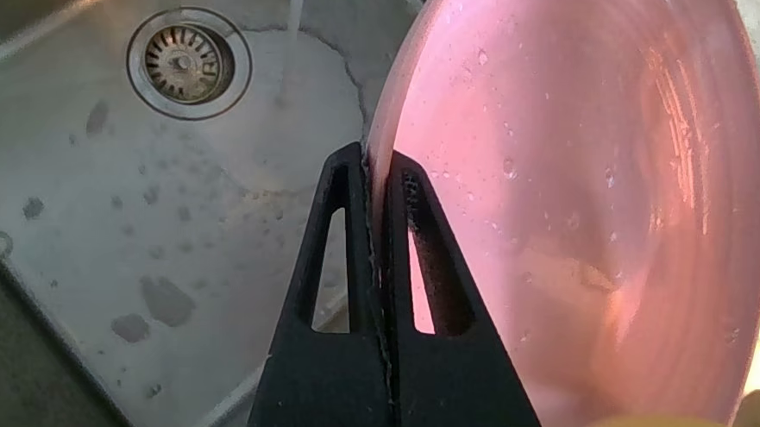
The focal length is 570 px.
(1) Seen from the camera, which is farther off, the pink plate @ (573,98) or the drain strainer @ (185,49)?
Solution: the drain strainer
